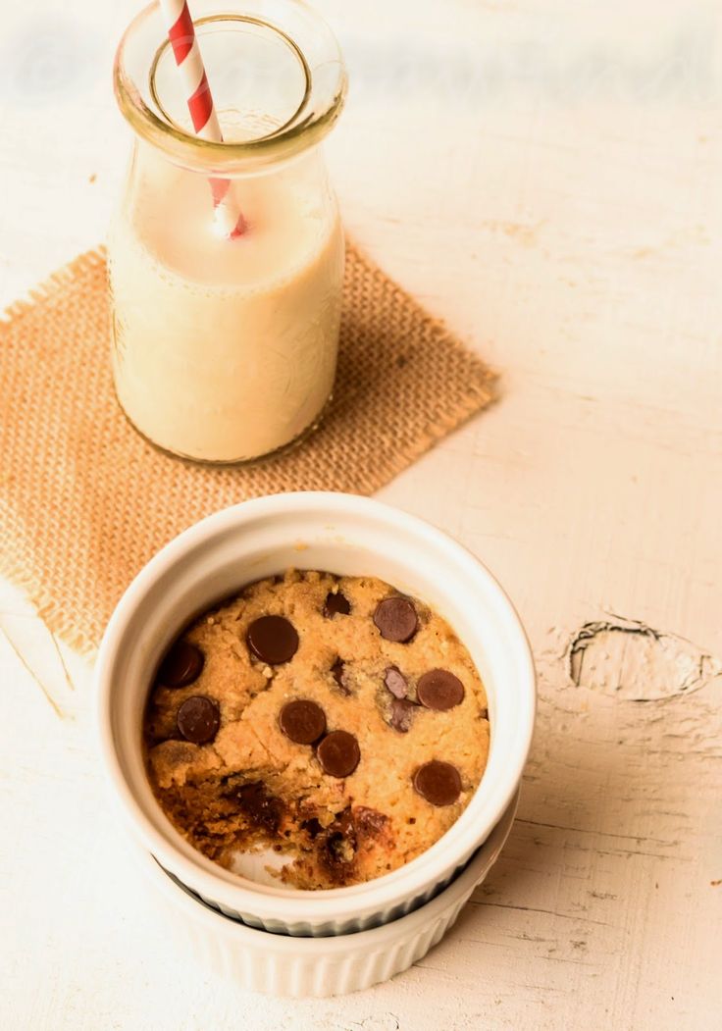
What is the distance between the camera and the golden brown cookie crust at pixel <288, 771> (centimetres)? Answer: 45.1cm
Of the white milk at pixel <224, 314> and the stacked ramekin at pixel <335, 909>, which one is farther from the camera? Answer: The white milk
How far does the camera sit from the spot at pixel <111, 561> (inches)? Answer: 20.5in
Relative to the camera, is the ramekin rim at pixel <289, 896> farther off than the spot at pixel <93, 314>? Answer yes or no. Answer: No
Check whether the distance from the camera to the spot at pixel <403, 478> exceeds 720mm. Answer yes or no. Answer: No
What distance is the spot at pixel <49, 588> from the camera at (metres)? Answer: 0.515m
